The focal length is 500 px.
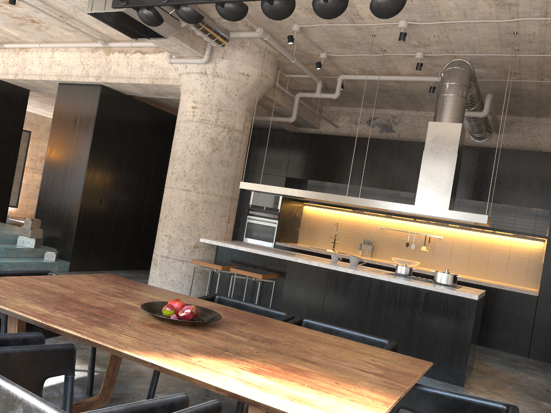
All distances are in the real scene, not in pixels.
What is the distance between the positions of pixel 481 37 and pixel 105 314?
5134mm

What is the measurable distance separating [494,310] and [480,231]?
64.0 inches

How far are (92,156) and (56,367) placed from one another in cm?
646

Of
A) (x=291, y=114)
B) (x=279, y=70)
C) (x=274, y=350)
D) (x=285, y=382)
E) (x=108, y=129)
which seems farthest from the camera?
(x=291, y=114)

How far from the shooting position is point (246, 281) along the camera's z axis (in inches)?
255

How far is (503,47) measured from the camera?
5.89 meters

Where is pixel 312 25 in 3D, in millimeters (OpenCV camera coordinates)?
(452, -2197, 6125)

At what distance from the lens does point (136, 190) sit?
356 inches

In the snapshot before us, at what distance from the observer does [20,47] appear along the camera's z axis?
8.81 m

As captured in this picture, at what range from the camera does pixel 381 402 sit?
6.27ft

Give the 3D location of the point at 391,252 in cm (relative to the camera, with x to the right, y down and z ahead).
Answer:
(215, 86, 933)

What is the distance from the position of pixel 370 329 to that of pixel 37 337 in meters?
4.05

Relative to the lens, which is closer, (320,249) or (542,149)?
(542,149)

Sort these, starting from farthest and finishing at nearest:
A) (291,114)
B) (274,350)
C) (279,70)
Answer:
(291,114)
(279,70)
(274,350)

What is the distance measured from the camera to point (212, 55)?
6.66 meters

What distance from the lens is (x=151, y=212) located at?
31.1 ft

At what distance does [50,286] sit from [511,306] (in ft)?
21.8

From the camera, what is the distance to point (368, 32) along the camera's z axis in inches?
240

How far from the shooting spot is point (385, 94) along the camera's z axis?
864cm

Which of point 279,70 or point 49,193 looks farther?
point 49,193

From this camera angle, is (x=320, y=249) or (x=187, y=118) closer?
(x=187, y=118)

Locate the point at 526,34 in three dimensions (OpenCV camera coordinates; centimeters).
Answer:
(271, -186, 545)

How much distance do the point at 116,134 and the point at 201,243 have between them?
2.86 meters
